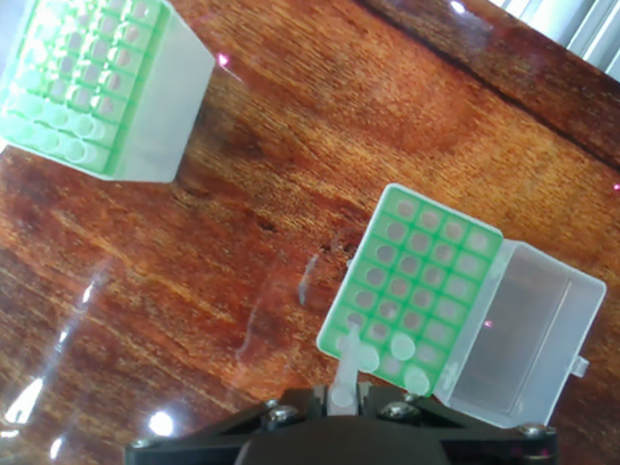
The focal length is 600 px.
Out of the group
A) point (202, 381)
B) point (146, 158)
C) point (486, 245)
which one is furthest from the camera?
point (202, 381)

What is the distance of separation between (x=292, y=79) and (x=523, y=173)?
22.1cm

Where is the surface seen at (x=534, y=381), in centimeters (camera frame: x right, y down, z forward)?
(19.6, 13.0, 51.3)

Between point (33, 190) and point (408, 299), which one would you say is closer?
point (408, 299)

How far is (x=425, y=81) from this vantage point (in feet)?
1.719

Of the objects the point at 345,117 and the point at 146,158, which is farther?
the point at 345,117

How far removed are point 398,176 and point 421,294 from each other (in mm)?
160

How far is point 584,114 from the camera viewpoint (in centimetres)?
51.4

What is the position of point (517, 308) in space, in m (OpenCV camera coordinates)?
(0.184, 0.068, 0.522)

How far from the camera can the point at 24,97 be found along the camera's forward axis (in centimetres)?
40.8

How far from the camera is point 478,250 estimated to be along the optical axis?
0.394m

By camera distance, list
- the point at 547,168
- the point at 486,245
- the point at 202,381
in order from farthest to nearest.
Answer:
1. the point at 202,381
2. the point at 547,168
3. the point at 486,245

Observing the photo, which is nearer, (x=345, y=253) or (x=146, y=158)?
(x=146, y=158)

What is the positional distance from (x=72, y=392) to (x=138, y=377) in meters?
0.061

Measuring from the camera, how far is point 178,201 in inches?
21.54

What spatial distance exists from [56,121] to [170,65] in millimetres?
87

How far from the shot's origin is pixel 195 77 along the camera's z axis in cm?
49.7

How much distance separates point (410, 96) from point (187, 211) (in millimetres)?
224

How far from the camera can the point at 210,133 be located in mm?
542

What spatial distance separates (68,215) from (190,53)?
19.5cm

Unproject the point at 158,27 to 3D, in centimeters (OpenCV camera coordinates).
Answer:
(-10.0, -13.6, 40.6)

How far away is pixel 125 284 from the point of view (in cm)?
55.5

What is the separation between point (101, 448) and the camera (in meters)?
0.563
